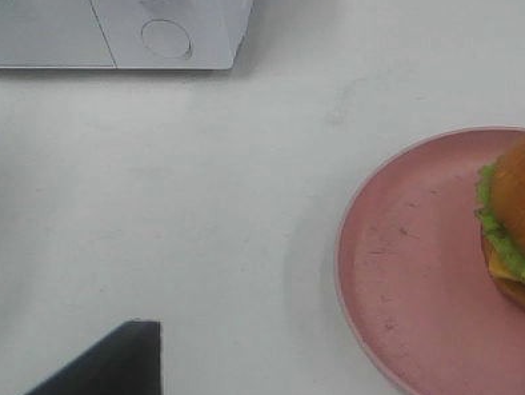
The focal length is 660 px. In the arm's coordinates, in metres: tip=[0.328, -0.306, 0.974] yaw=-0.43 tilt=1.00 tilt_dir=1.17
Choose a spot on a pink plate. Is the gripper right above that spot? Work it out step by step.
Pink plate: at (415, 286)
Going straight down, the gripper lands: below the image
Error right in the image ≈ 0.033 m
Error up in the image ≈ 0.146 m
Image right, in the arm's axes = (cos(yaw), sin(yaw)) = (cos(-0.43), sin(-0.43)) = (0.909, -0.417)
Image up, in the arm's axes = (-sin(yaw), cos(yaw)) = (0.417, 0.909)
Move = error right × image right + error up × image up = 0.033 × (0.909, -0.417) + 0.146 × (0.417, 0.909) = (0.091, 0.119) m
Goal = tip + move = (0.328, -0.306) + (0.091, 0.119) = (0.419, -0.187) m
Distance to move = √(0.091² + 0.119²) = 0.150 m
Lined up (within 0.02 m)? 0.150 ≥ 0.02, so no
